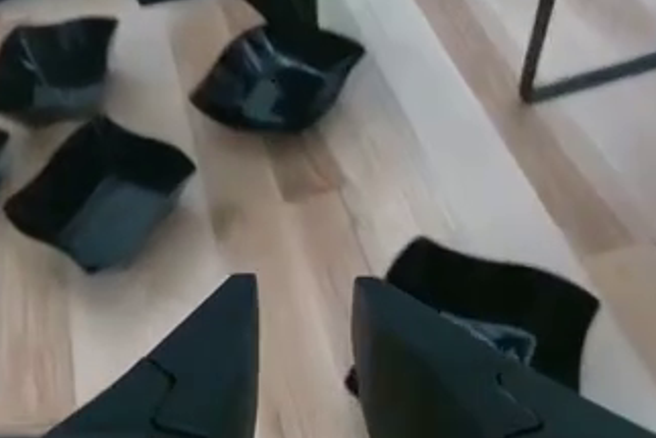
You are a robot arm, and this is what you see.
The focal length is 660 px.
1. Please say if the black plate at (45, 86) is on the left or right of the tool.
left
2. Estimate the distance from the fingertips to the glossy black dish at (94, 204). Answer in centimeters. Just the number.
30.4
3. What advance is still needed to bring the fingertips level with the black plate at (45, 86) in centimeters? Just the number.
34.9
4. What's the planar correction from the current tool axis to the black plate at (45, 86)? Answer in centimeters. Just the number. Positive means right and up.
[-14.5, -3.7]
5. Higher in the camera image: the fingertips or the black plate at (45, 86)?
the black plate at (45, 86)
